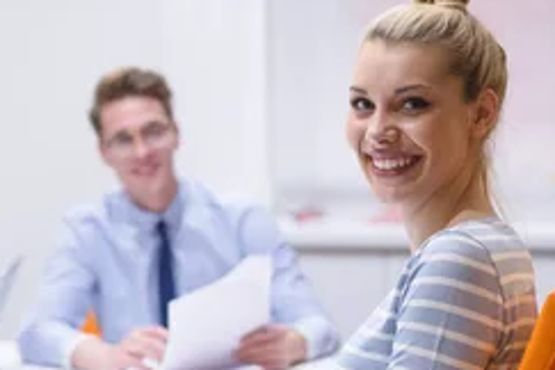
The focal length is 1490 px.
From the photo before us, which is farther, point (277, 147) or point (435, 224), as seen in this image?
point (277, 147)

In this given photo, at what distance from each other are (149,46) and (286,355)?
2262mm

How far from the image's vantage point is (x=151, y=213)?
3.33 metres

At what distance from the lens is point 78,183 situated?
16.7ft

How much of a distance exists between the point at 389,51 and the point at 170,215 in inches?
58.1

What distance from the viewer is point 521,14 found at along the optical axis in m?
4.37

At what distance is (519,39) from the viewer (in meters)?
4.37

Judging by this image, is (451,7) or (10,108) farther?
(10,108)

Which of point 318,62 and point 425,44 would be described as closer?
point 425,44

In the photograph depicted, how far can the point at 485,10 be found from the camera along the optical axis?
4.40 meters

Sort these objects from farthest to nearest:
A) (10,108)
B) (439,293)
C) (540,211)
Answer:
(10,108)
(540,211)
(439,293)

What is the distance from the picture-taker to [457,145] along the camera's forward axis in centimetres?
192

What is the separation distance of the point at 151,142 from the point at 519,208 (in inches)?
57.7

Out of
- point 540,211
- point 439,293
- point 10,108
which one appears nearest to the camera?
point 439,293

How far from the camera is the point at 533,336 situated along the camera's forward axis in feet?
5.62

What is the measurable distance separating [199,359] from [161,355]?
0.10 meters

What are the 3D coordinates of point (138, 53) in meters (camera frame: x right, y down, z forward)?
(-0.47, -0.44, 4.98)

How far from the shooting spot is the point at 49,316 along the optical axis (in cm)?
318

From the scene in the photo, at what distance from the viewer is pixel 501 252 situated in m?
1.79

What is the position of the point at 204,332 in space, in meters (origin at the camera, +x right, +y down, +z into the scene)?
(-0.13, 0.27, 2.73)

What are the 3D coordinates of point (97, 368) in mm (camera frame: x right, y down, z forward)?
(-355, 362, 2921)

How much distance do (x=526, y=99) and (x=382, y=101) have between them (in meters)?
2.52

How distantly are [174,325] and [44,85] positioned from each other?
2587 millimetres
